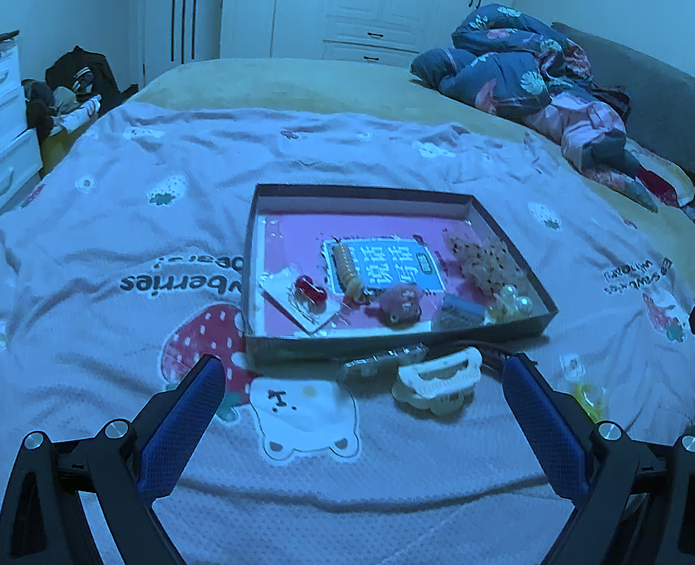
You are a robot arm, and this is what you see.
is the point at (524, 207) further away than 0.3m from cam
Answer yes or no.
yes
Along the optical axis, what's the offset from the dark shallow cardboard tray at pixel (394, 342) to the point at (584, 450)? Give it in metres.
-0.208m
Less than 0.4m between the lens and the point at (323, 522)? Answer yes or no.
yes
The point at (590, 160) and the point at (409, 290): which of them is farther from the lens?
the point at (590, 160)
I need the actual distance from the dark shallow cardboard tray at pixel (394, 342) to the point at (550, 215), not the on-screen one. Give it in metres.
0.428m
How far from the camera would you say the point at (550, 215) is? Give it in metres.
0.509m
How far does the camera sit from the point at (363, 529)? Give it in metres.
0.180m
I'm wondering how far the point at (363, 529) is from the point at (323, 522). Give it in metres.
0.026m
